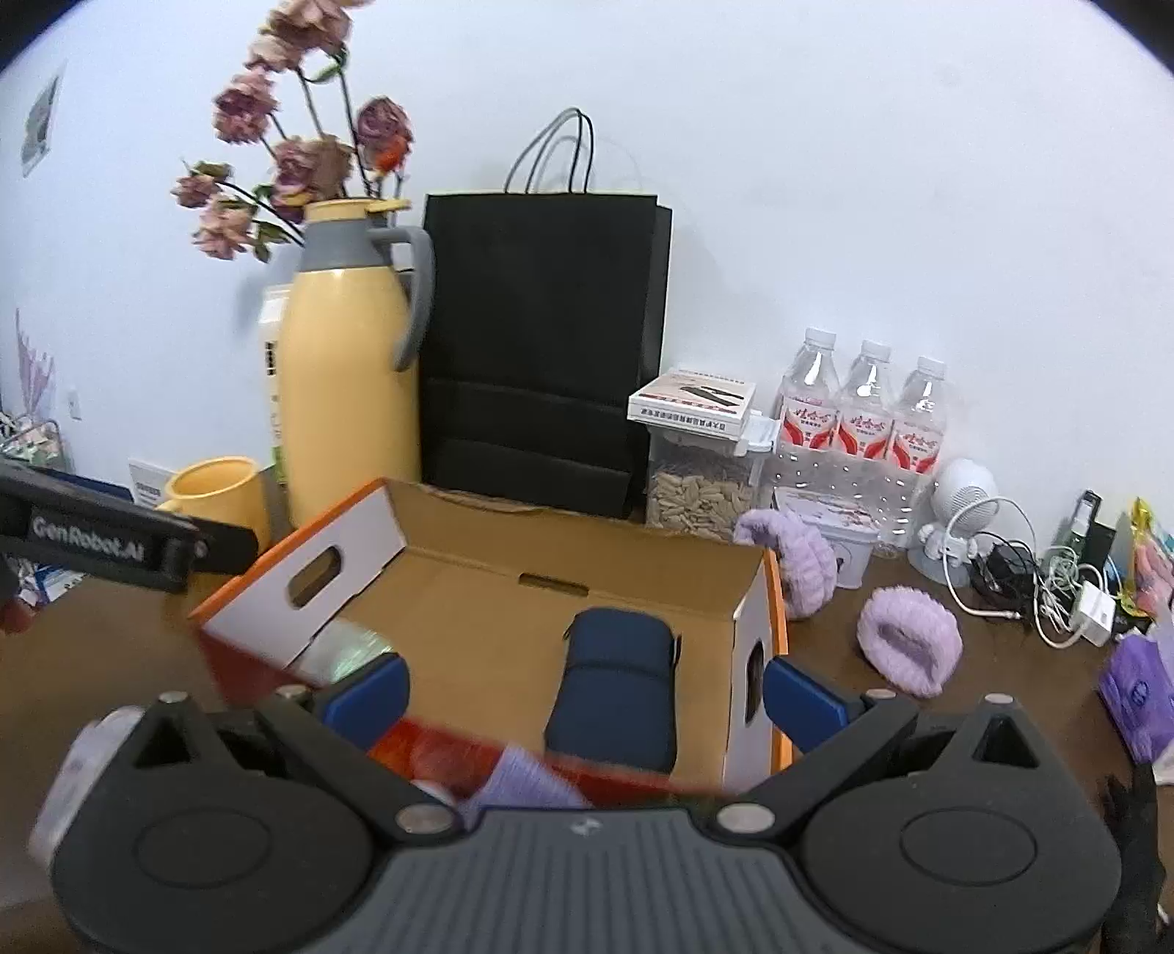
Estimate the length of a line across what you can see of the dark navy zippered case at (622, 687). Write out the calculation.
Real span ≈ 6.8 cm
Endpoints: (562, 676), (674, 697)
Apparent span = √((674 - 562)² + (697 - 676)²) = 114 px
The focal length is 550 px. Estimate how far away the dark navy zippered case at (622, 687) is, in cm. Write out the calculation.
Depth = focal length × real span / apparent span = 550 × 6.8 / 114 = 32.8 cm
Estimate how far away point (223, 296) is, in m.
0.722
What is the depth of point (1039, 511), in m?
0.511
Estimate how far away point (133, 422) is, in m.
0.939
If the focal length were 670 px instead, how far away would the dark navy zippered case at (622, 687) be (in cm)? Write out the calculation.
Depth = focal length × real span / apparent span = 670 × 6.8 / 114 = 40.0 cm
